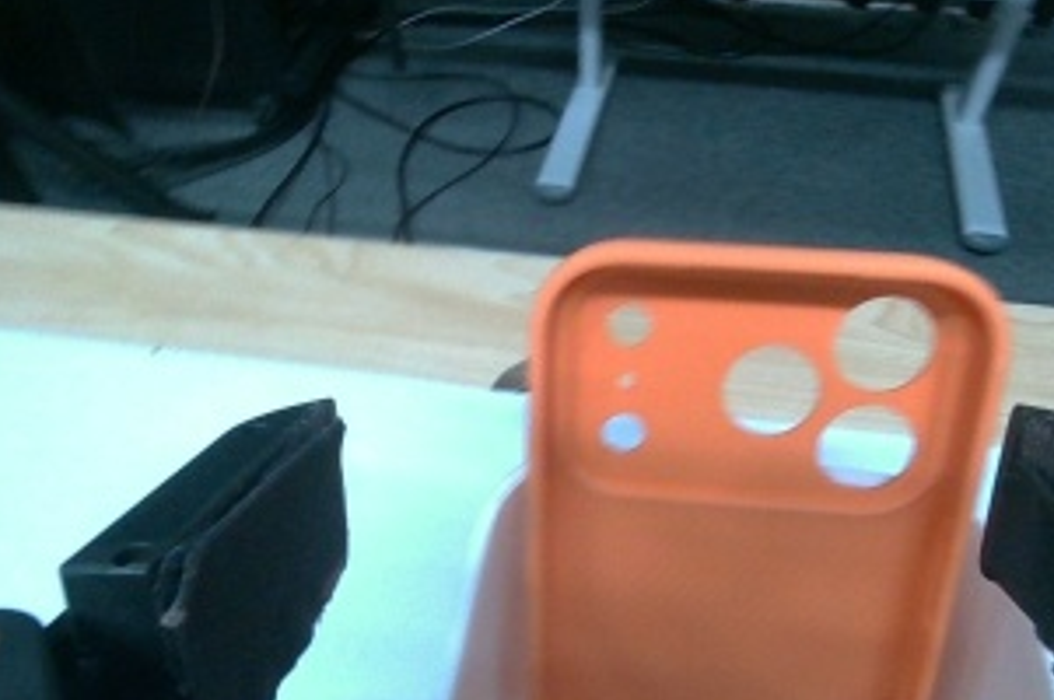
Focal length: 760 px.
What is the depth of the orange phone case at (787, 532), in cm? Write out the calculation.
True size ≈ 7.3 cm
Edge pixels: (534, 532), (968, 532)
Size in pixels = 968 - 534 = 434 px
Distance from the camera = focal length × true size / size in pixels = 760 × 7.3 / 434 = 12.8 cm
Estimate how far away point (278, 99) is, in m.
1.450
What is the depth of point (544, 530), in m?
0.137
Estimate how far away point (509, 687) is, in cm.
14.1
